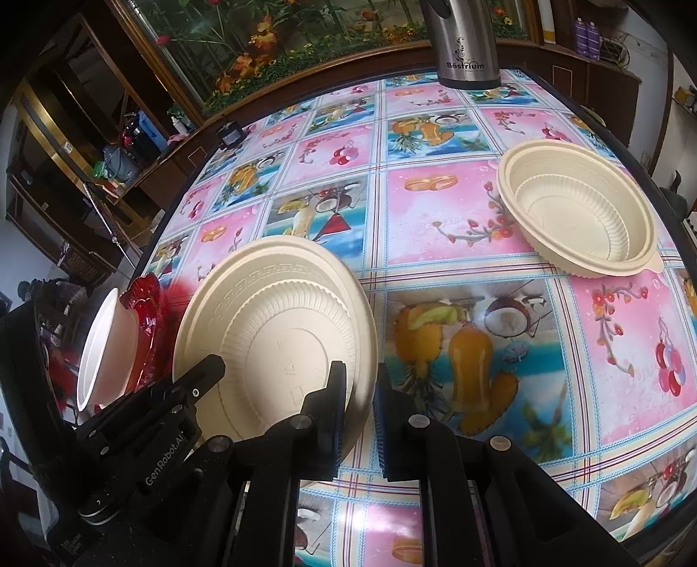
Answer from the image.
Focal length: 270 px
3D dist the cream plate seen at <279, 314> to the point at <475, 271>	14.5 centimeters
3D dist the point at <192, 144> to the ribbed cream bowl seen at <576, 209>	169.0 centimeters
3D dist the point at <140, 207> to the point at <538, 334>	245.9 centimeters
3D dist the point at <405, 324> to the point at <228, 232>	26.7 centimeters
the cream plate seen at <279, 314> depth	17.8 centimeters
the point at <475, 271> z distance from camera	18.5 centimeters
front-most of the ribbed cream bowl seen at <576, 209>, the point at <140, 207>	the ribbed cream bowl seen at <576, 209>
